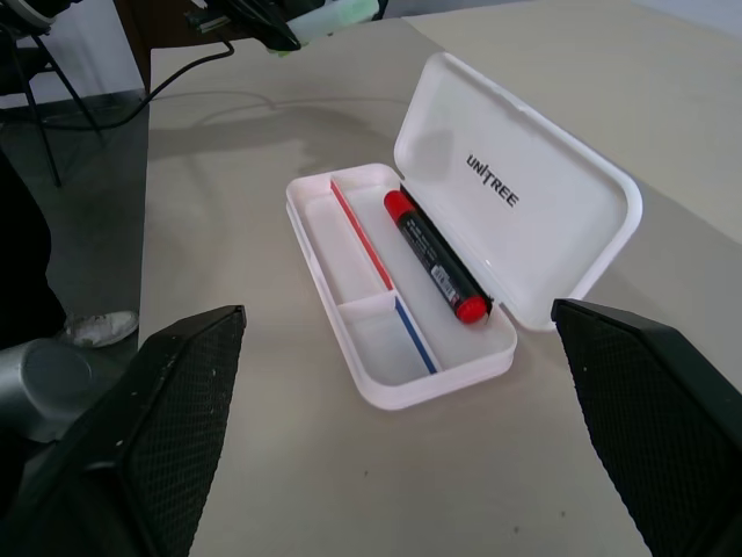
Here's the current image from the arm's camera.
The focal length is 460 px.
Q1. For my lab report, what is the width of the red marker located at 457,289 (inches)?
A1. 0.7 in.

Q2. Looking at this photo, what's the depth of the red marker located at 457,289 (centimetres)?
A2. 25.8 cm.

